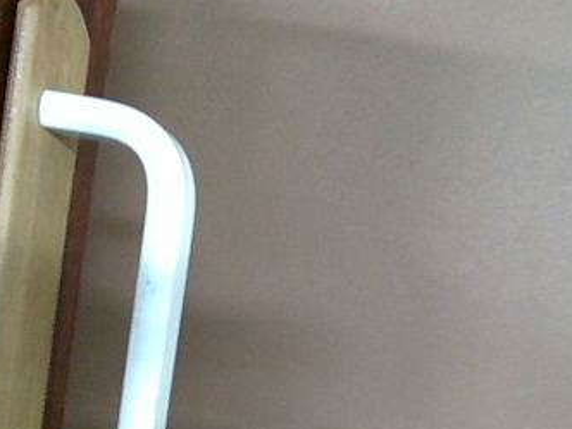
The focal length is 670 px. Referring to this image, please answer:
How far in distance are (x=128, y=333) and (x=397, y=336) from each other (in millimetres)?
114

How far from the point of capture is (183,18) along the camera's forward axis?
29.3 cm

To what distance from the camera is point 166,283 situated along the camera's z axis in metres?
0.131

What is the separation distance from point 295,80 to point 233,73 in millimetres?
26

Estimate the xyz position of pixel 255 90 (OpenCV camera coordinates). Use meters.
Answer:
(-0.012, -0.050, 0.287)

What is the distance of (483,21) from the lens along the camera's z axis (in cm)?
27.6

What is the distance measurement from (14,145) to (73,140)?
0.052ft

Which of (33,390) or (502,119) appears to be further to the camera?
(502,119)

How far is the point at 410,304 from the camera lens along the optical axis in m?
0.272

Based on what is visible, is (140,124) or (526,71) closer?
(140,124)

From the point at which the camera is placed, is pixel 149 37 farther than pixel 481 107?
Yes

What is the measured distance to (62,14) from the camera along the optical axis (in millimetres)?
149

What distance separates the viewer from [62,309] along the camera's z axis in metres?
0.156

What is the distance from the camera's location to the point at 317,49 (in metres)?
0.284

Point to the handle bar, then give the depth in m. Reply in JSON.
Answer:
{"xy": [142, 391], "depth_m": 0.132}

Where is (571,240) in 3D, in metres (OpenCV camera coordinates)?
(0.117, 0.010, 0.265)

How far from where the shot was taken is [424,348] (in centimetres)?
27.0

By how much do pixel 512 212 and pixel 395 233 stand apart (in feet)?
0.160
